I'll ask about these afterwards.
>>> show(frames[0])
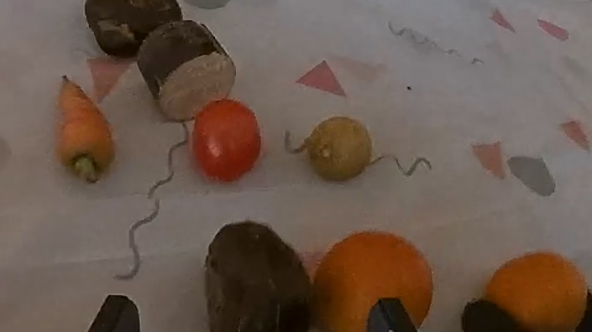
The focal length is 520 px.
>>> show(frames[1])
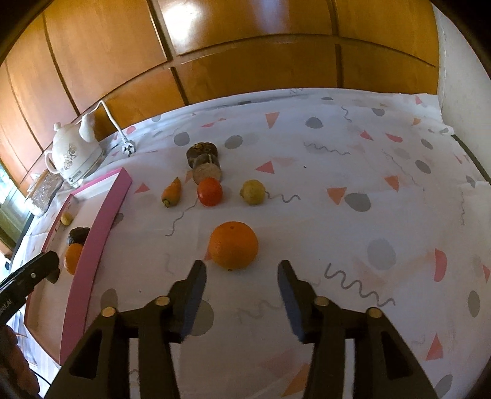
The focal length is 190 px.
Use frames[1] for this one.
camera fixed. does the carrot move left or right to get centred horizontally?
Right.

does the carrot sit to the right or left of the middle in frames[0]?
Left.

